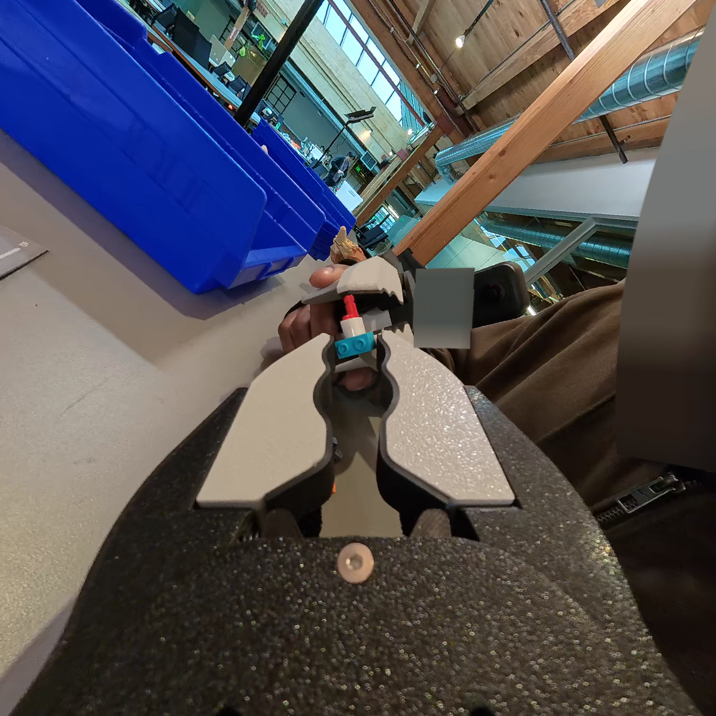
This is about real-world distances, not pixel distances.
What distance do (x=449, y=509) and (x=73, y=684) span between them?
6.3 centimetres

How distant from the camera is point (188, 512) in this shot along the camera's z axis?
0.061 m

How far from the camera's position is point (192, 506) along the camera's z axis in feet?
0.203

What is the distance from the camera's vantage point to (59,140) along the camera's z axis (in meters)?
0.209

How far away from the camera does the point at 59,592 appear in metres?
0.093

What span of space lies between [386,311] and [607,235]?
4.006m

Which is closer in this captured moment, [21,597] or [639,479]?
[21,597]

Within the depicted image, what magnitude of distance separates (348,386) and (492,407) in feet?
0.498

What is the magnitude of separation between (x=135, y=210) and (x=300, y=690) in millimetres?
285

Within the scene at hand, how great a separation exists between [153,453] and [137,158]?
0.200 m

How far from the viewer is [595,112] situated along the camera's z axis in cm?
215.9

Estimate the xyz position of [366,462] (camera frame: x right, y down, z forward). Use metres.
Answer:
(0.007, 0.092, 0.264)

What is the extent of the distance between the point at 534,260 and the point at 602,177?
1676 millimetres

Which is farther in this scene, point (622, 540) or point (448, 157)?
point (448, 157)

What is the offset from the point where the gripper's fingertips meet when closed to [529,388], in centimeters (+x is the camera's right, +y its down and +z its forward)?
(19.0, 4.3, 18.6)

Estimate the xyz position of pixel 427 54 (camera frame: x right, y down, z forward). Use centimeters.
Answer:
(100.8, -442.2, 437.9)

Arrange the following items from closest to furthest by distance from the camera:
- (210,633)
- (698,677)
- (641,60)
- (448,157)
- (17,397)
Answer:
(210,633), (17,397), (698,677), (641,60), (448,157)

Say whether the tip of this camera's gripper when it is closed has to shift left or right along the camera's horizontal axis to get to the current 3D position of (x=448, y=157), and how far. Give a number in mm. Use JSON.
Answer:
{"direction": "right", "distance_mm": 1466}

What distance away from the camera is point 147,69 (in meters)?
0.345

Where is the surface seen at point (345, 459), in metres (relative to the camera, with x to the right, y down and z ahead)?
(-0.010, 0.083, 0.247)

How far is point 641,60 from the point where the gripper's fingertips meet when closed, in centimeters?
292.9

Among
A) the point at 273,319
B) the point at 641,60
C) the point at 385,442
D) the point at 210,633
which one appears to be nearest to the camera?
the point at 210,633

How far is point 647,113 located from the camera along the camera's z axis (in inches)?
104.20

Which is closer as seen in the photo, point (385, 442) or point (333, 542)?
point (333, 542)

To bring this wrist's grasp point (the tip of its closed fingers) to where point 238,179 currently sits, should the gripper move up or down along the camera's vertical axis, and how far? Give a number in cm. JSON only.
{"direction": "up", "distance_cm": 10.9}

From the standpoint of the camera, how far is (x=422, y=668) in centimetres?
3.9

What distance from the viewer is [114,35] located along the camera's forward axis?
31.5 cm
